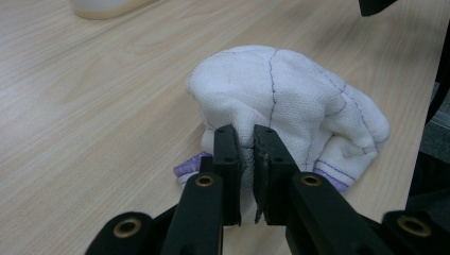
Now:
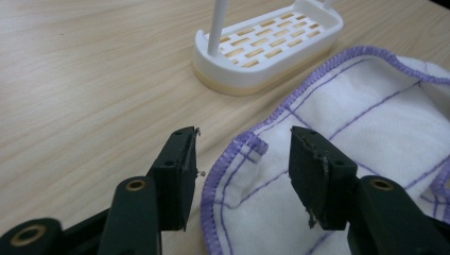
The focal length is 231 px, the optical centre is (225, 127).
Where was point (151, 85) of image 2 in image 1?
[39, 21]
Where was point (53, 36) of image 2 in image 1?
out of view
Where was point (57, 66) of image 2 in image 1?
out of view
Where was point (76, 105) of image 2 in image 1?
out of view
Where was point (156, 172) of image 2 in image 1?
on the gripper
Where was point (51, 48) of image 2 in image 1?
out of view
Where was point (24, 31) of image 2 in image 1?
out of view
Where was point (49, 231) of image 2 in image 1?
on the gripper
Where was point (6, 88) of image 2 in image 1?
out of view
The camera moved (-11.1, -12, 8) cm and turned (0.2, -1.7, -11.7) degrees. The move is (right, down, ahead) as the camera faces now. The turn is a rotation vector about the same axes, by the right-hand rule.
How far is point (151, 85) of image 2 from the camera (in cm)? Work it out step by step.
Same point in image 1: (39, 21)
Lens distortion: small
With the camera's turn undone = (39, 21) rotated by (-0.2, 1.7, 11.7) degrees = (75, -10)
Disparity in y = -10 - 85 = -95 px
Pixels from centre = -10 - 127 = -137 px
Depth = (focal length * move down - pixels from centre * move ahead) / disparity = (231 * (-12) - (-137) * 8) / (-95) = (-2772 - (-1096)) / (-95) = -1676 / (-95) = 17.6 cm
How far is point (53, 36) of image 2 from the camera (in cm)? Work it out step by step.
Same point in image 1: out of view, so can't triangulate
Depth ≈ 18.6 cm
